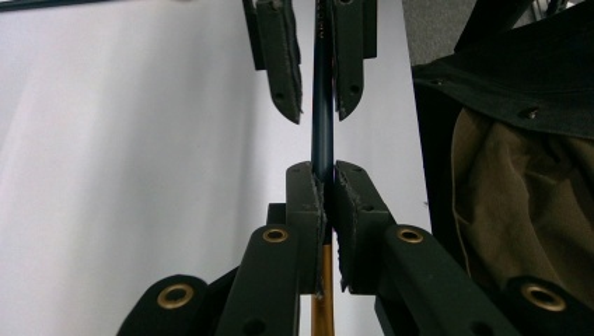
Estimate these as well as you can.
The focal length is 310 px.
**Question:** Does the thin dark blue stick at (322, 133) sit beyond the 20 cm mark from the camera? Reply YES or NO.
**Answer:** NO

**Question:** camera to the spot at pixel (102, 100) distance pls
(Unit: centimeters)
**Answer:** 20.9 cm

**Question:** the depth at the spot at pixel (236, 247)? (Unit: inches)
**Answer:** 7.4 in

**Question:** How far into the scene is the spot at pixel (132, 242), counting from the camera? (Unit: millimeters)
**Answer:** 184 mm

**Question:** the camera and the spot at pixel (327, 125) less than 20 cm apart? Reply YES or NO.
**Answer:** YES

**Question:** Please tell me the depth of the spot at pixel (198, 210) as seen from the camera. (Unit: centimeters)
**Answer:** 19.2 cm

